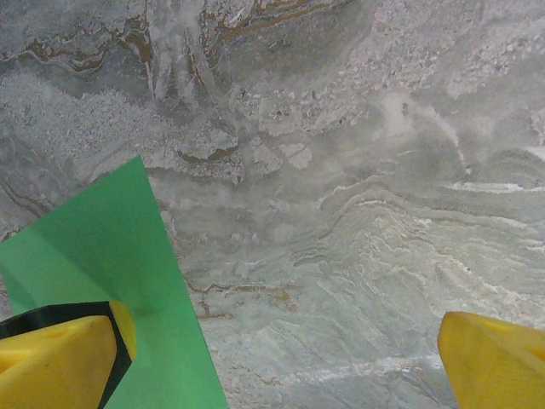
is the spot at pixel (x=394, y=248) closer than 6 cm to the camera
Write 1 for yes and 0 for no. 0
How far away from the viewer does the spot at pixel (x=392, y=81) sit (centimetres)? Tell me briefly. Roughly 13.6 cm.
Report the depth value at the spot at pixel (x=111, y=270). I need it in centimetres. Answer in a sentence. I'd estimate 22.4 cm.
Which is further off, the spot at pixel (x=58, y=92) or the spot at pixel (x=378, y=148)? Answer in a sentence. It would be the spot at pixel (x=58, y=92).
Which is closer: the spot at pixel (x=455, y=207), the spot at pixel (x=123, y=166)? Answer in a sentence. The spot at pixel (x=455, y=207) is nearer.
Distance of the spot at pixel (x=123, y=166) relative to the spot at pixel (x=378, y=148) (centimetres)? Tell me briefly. Close to 15.5 cm.
